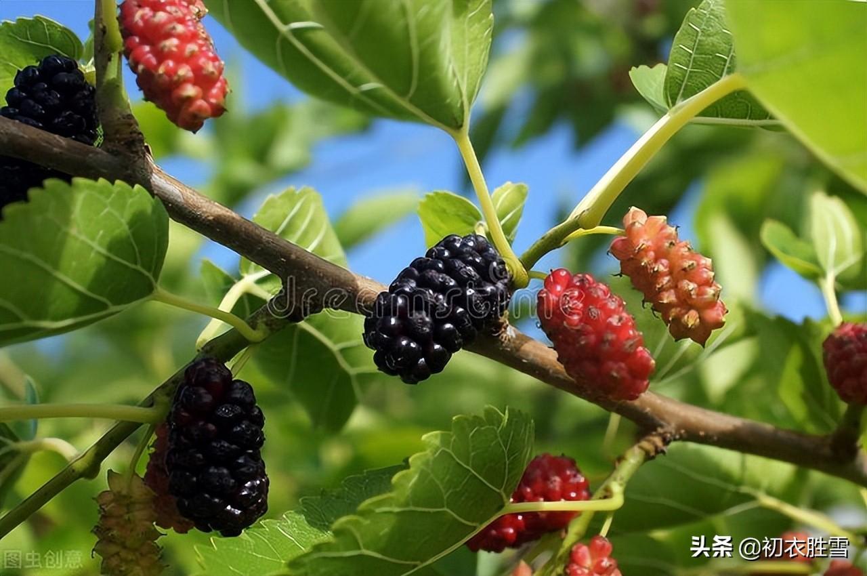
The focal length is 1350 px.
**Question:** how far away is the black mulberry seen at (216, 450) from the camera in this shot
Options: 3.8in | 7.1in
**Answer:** 7.1in

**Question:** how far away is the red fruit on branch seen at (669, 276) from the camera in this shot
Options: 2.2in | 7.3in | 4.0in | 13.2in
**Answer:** 7.3in

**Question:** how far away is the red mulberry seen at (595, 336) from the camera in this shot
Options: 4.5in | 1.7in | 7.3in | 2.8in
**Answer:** 7.3in

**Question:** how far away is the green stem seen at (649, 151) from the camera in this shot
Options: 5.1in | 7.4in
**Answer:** 7.4in

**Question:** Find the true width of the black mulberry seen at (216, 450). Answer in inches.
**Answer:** 0.5in

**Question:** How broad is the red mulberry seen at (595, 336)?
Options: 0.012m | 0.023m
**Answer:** 0.012m

